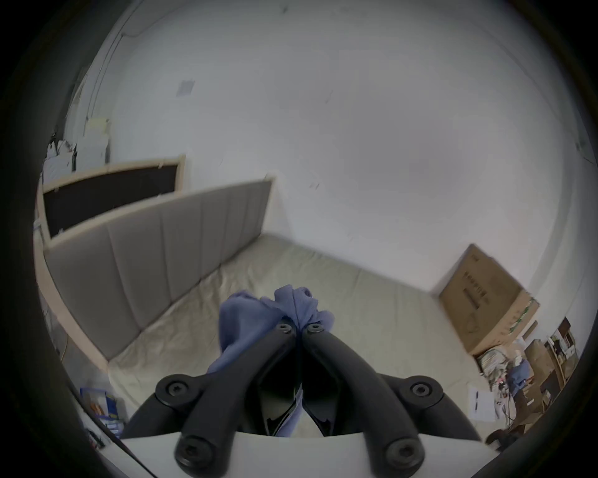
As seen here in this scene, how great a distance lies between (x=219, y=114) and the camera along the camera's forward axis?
1.024 metres

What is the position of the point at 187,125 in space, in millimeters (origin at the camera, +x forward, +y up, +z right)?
(1106, 972, -949)

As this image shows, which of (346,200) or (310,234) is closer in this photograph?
(346,200)

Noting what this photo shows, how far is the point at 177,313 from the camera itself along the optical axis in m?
0.468

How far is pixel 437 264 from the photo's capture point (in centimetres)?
101.8

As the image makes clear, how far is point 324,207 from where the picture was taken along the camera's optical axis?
3.608 ft

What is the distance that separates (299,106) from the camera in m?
0.900

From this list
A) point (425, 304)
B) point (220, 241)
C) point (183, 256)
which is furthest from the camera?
point (425, 304)

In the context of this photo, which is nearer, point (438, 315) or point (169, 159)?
point (438, 315)

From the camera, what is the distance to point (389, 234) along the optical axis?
1.049 metres

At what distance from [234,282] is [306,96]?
113.0 centimetres

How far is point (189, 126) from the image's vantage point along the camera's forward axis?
110.5 centimetres

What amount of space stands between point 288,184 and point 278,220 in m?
0.263

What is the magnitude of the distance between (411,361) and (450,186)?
102.8 cm

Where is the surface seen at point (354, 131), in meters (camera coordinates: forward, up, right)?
(0.884, 0.640, 0.325)

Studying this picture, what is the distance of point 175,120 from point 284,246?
1545 mm

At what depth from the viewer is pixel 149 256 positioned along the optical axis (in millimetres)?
356

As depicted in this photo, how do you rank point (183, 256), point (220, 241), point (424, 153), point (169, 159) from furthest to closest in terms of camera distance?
1. point (169, 159)
2. point (424, 153)
3. point (220, 241)
4. point (183, 256)

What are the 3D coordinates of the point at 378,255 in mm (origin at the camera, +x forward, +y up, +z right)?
(1114, -109, 533)

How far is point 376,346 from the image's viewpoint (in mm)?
580

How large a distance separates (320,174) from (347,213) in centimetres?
29.9

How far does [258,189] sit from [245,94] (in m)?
0.778

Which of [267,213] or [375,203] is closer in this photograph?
[375,203]
